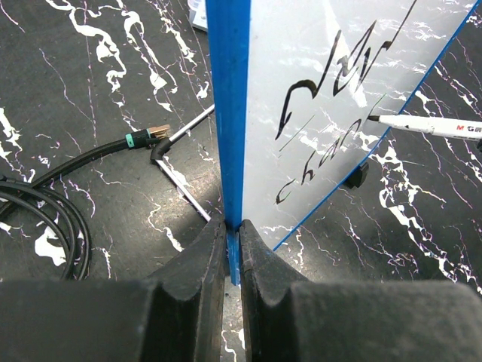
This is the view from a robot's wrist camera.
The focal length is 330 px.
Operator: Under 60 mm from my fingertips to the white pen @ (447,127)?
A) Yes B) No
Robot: B)
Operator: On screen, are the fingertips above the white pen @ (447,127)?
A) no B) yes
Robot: A)
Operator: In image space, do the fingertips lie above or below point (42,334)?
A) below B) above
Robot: B)
